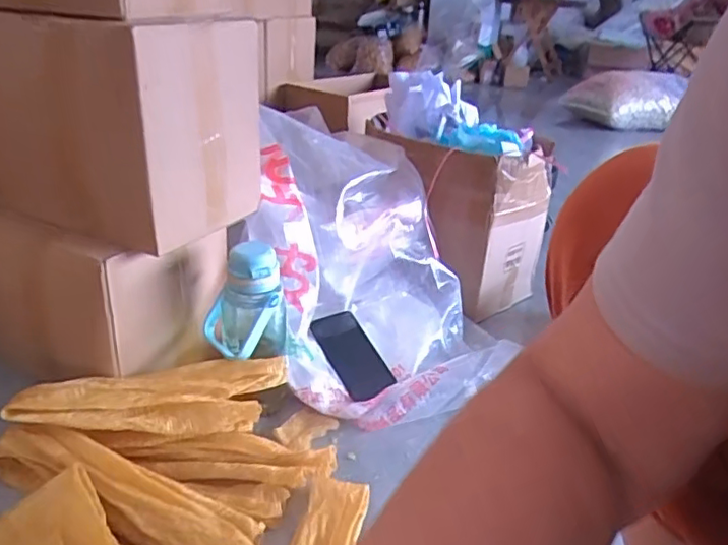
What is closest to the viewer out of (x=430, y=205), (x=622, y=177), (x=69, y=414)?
(x=622, y=177)

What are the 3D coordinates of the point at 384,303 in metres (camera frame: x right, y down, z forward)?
(0.036, 0.053, 1.041)

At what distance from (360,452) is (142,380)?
308mm

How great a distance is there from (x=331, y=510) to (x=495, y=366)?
36.4cm

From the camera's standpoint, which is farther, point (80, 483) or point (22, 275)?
point (22, 275)

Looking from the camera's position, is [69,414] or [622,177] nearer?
[622,177]

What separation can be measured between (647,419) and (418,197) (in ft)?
2.706

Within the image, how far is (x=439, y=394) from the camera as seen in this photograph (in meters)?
0.892

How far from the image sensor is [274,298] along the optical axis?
0.803 meters

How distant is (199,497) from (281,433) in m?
0.166

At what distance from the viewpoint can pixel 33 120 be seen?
80.1cm

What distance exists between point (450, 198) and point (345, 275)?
231mm

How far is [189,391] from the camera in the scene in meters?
0.767

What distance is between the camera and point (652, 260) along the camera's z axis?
0.817ft

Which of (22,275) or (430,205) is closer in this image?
(22,275)

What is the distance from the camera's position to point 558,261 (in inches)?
18.81

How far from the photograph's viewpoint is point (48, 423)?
0.722 m

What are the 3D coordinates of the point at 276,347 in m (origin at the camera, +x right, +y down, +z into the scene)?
(-0.130, 0.111, 0.904)

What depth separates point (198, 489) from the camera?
71.3cm

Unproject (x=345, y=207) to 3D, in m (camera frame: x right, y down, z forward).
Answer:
(-0.030, -0.104, 0.984)

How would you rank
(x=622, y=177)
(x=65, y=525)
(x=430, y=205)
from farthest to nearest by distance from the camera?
(x=430, y=205) → (x=65, y=525) → (x=622, y=177)

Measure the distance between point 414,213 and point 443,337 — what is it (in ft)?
0.714

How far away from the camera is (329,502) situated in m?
0.713
